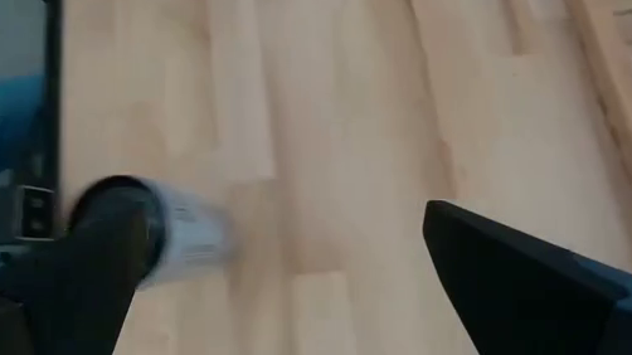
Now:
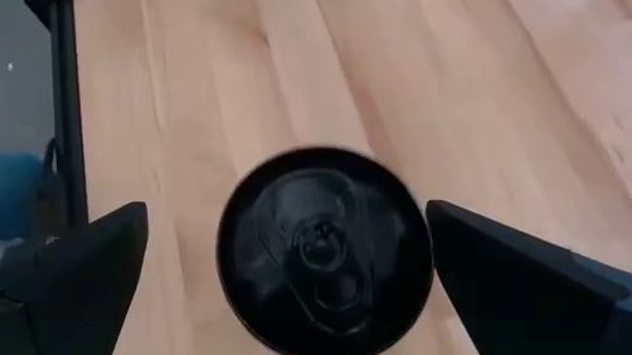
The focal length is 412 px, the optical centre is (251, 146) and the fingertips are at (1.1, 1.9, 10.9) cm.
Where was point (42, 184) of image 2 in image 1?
[28, 142]
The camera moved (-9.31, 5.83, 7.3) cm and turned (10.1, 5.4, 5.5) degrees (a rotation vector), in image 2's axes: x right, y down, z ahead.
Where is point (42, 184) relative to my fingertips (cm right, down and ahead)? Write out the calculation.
In image 1: (28, 142)
Lens distortion: small
Without the rotation = (28, 142) rotated by (-10.1, -5.4, -5.5) degrees = (-26, 242)
Shift in x = -26 - 42 = -68 px
Pixels from centre = -26 - 251 = -277 px
Depth = (focal length * move right - pixels from centre * move ahead) / shift = (412 * (-9.31) - (-277) * 7.3) / (-68) = (-3835.72 - (-2022.1)) / (-68) = -1813.62 / (-68) = 26.7 cm
Right of the camera = (x - centre x) * depth / focal length = (42 - 251) * 26.7 / 412 = -13.5 cm
Down from the camera = (y - centre y) * depth / focal length = (184 - 146) * 26.7 / 412 = 2.5 cm
Offset = (right, down, depth) - fingertips = (-13.5, 2.5, 26.7) - (1.1, 1.9, 10.9) = (-14.6, 0.6, 15.8) cm
Would the fingertips close on that exact spot? no
